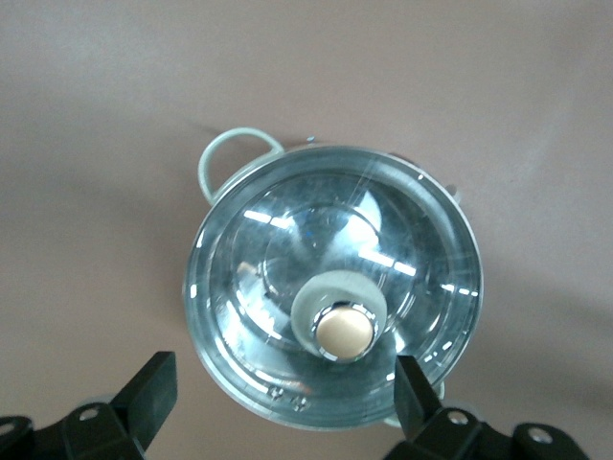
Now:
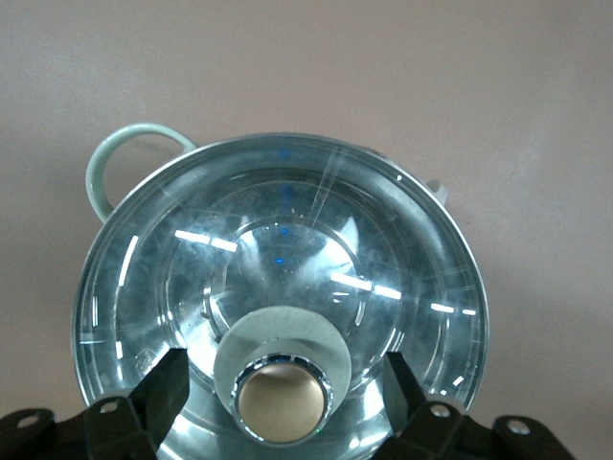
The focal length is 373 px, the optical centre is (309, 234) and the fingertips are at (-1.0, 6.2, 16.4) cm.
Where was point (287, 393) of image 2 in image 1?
[348, 327]
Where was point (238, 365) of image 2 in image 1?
[310, 308]
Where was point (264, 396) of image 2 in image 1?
[333, 327]
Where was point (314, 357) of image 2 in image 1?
[365, 305]
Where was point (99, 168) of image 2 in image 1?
[207, 162]
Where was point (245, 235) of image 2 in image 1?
[296, 215]
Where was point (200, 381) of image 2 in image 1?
[255, 329]
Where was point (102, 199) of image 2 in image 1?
[209, 185]
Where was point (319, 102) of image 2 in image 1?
[359, 109]
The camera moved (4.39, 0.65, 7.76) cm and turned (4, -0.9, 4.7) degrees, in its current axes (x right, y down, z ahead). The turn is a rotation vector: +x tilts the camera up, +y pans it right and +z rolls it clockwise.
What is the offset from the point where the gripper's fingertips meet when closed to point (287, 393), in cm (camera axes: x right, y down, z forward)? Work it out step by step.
In image 1: (348, 327)
Lens distortion: small
With the camera's turn undone = (348, 327) rotated by (-4, 0.9, -4.7) degrees = (364, 352)
Disparity in x = 364 − 287 = 77 px
Pixels from centre = 364 − 309 = 55 px
Depth = (focal length × move right − pixels from centre × move ahead) / disparity = (373 × 4.39 − 55 × 7.76) / 77 = (1637.47 − 426.8) / 77 = 1210.67 / 77 = 15.7 cm
Right of the camera = (x − centre x) × depth / focal length = (287 − 309) × 15.7 / 373 = -0.9 cm
Down from the camera = (y − centre y) × depth / focal length = (393 − 234) × 15.7 / 373 = 6.7 cm
Offset = (right, down, depth) − fingertips = (-0.9, 6.7, 15.7) − (-1.0, 6.2, 16.4) = (0.1, 0.5, -0.7) cm
Would the fingertips close on that exact spot? yes
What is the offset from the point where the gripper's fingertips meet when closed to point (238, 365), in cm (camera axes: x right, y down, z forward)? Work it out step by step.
In image 1: (310, 308)
Lens distortion: small
With the camera's turn undone = (310, 308) rotated by (-4, 0.9, -4.7) degrees = (323, 335)
Disparity in x = 323 − 238 = 85 px
Pixels from centre = 323 − 309 = 14 px
Depth = (focal length × move right − pixels from centre × move ahead) / disparity = (373 × 4.39 − 14 × 7.76) / 85 = (1637.47 − 108.64) / 85 = 1528.83 / 85 = 18.0 cm
Right of the camera = (x − centre x) × depth / focal length = (238 − 309) × 18.0 / 373 = -3.4 cm
Down from the camera = (y − centre y) × depth / focal length = (365 − 234) × 18.0 / 373 = 6.3 cm
Offset = (right, down, depth) − fingertips = (-3.4, 6.3, 18.0) − (-1.0, 6.2, 16.4) = (-2.4, 0.1, 1.6) cm
Would the fingertips close on that exact spot? no
